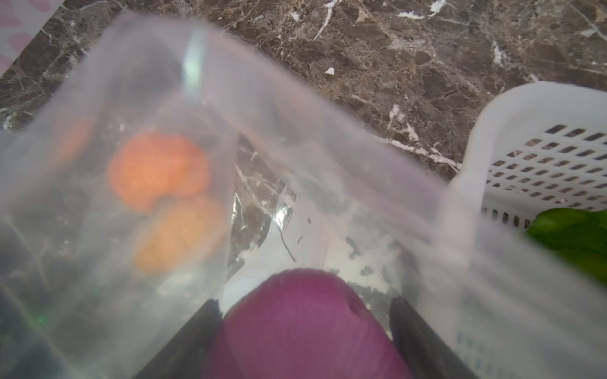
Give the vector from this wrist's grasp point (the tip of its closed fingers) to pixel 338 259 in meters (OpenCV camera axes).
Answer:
(0.039, 0.017, 0.125)

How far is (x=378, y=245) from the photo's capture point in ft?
0.712

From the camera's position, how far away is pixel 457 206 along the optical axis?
117mm

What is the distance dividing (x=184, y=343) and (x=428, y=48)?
0.317 meters

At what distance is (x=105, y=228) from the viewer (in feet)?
0.807

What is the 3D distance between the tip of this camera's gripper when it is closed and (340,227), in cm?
13.6

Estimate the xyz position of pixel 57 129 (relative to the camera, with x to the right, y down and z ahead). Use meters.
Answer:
(-0.310, -0.073, 0.270)

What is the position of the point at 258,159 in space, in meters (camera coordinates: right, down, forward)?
(-0.049, -0.033, 0.240)

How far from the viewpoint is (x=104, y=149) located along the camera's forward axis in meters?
0.260

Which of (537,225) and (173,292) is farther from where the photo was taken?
(173,292)

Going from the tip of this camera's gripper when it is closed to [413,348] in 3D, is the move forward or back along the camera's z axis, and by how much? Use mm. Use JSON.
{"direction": "back", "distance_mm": 24}

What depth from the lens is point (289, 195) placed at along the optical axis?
0.232 metres

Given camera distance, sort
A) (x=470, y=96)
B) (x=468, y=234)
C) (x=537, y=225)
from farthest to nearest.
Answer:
(x=470, y=96) → (x=537, y=225) → (x=468, y=234)

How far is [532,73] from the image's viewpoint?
22.7 cm

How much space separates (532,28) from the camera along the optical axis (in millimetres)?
233

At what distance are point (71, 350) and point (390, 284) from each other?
0.347 meters

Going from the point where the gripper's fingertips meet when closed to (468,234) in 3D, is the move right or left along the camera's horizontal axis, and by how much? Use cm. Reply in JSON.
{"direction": "right", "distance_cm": 9.2}

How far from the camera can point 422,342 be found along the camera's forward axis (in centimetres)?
6.7

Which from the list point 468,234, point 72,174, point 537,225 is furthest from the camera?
point 72,174

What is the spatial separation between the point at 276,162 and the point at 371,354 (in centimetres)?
19.4

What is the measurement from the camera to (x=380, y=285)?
0.695 ft

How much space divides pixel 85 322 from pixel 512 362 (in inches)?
16.89

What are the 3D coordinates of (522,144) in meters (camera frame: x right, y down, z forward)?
(0.154, -0.030, 0.149)

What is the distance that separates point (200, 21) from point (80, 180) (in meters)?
0.236

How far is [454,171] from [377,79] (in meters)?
0.125

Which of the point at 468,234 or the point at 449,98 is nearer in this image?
the point at 468,234

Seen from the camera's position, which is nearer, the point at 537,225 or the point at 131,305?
the point at 537,225
